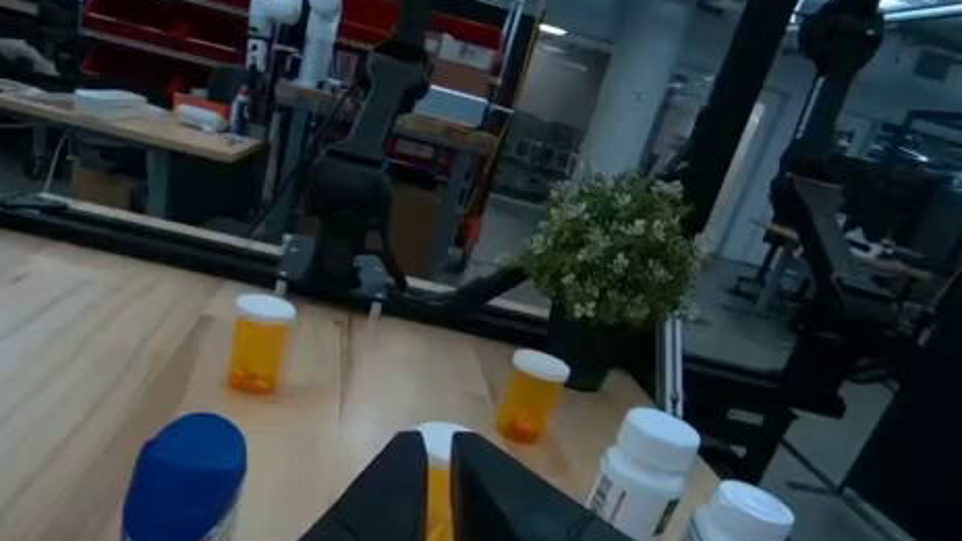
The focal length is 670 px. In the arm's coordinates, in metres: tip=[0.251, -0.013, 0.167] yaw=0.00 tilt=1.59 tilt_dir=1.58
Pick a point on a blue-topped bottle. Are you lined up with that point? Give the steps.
Blue-topped bottle: pixel (179, 500)
Where the gripper would land if it went straight down: below the picture
Error right in the picture ≈ -0.066 m
Error up in the picture ≈ 0.120 m
Picture right, in the arm's axes = (cos(yaw), sin(yaw)) = (cos(0.00), sin(0.00)) = (1.000, 0.000)
Picture up, in the arm's axes = (-sin(yaw), cos(yaw)) = (0.000, 1.000)
Move = error right * picture right + error up * picture up = -0.066 * (1.000, 0.000) + 0.120 * (0.000, 1.000) = (-0.066, 0.120) m
Goal = tip + move = (0.251, -0.013) + (-0.066, 0.120) = (0.185, 0.107) m
Length of the move = sqrt((-0.066)^2 + 0.120^2) = 0.137 m
Lined up (within 0.02 m)? 0.137 >= 0.02, so no
